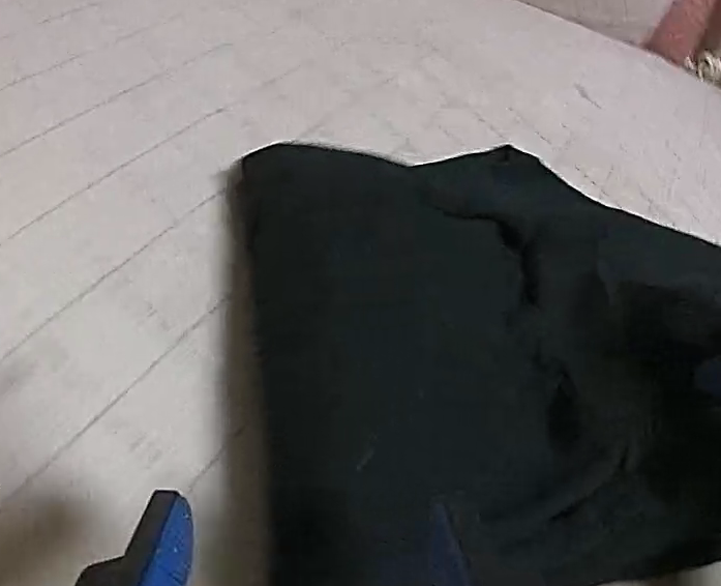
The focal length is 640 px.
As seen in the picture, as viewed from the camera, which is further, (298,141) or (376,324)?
(298,141)

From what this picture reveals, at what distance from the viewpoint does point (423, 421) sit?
208mm

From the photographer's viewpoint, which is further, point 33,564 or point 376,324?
point 376,324

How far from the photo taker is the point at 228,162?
265 millimetres

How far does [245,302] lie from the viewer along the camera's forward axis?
227 mm

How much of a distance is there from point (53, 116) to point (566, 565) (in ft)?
0.89

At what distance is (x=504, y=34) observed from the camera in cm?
46.9

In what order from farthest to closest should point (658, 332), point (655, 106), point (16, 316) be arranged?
1. point (655, 106)
2. point (658, 332)
3. point (16, 316)

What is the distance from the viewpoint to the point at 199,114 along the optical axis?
27.6 cm

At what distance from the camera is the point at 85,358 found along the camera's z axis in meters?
0.19

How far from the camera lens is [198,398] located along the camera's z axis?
19.8 centimetres

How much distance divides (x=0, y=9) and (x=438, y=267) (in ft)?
0.84

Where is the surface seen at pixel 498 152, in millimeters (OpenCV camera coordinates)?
(72, -73, 322)

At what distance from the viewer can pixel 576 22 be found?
0.60 m

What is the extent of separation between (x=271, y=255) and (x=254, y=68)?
0.448ft

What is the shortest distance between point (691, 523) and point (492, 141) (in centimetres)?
23.3

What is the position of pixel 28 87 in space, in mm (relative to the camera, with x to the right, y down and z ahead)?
(-146, -95, 246)

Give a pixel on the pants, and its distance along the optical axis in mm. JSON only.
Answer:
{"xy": [419, 389], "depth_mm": 214}
